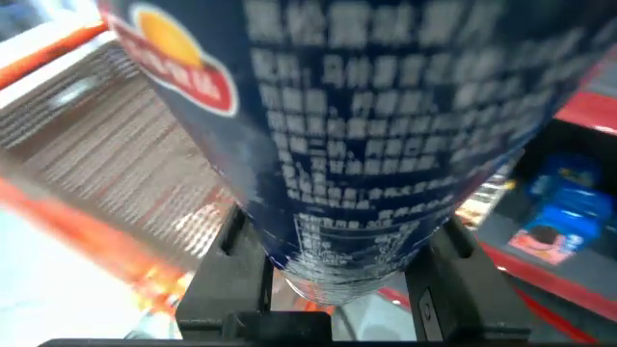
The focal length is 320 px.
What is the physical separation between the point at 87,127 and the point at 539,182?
89.7 centimetres

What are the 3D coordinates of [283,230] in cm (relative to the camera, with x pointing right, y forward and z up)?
(-0.5, 6.2, -1.1)

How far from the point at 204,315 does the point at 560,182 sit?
0.759 metres

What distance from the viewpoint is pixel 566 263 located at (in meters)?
0.720

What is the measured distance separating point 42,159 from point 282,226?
0.653 metres

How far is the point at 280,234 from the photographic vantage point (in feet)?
0.210

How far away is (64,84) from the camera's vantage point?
54.7 cm

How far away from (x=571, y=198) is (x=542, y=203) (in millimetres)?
48

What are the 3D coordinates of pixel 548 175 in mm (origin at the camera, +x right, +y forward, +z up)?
(495, 654, 0)

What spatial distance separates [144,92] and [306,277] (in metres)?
0.654

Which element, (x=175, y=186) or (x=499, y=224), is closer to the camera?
(x=175, y=186)

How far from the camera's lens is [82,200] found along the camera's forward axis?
508 millimetres

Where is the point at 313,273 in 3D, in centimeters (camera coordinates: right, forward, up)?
(0.1, 7.8, -2.4)

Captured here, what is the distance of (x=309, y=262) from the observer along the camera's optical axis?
0.236 feet

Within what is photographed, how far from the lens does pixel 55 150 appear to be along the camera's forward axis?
0.548 meters

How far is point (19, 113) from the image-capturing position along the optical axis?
0.513m

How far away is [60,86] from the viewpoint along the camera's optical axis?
544 millimetres

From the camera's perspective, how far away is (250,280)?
78mm

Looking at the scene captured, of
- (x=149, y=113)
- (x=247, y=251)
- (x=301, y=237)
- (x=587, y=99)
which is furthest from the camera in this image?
(x=149, y=113)

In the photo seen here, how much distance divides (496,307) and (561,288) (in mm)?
899

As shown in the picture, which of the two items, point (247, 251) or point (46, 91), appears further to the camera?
point (46, 91)

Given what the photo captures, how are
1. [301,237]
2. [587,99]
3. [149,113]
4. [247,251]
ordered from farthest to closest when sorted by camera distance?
[149,113], [587,99], [247,251], [301,237]
